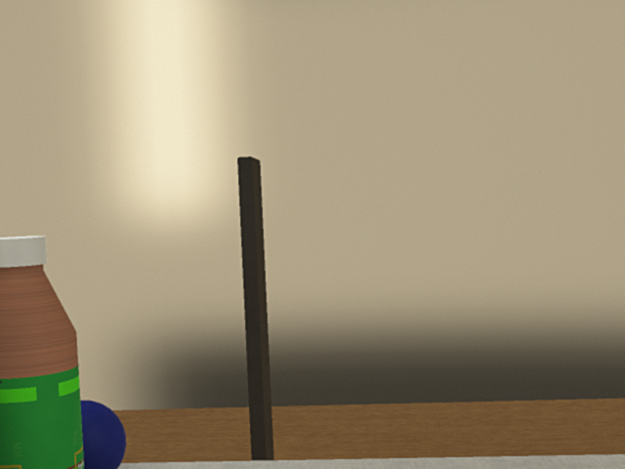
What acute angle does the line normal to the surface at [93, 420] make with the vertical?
About 48°
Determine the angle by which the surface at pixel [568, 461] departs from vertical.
About 90°
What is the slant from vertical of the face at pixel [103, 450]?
About 0°
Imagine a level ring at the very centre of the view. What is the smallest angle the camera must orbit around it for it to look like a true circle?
About 87°
